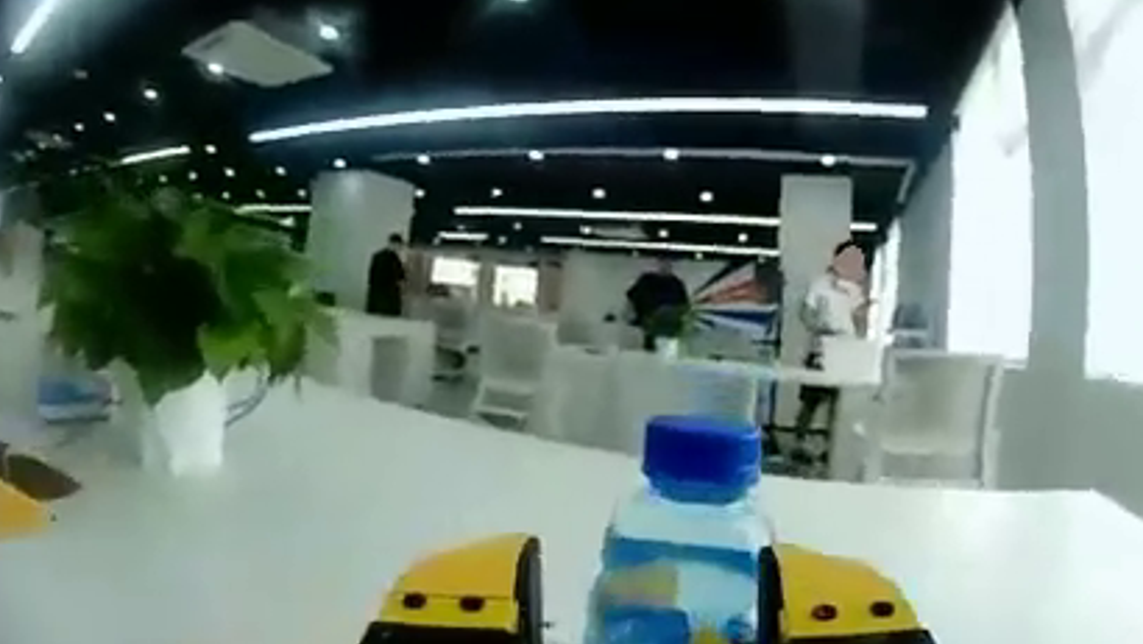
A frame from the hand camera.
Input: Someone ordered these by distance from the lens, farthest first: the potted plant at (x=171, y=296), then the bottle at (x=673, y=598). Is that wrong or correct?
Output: correct
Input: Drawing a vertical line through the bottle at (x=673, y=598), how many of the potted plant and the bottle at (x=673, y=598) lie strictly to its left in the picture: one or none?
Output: one
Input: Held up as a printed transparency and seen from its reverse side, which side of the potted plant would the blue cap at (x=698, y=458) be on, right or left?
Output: left
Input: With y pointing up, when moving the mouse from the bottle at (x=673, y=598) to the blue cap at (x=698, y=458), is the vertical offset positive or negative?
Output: positive
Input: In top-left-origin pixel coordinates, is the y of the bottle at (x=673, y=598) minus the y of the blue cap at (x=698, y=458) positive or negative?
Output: positive
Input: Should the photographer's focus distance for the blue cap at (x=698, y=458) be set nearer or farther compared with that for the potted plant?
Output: nearer
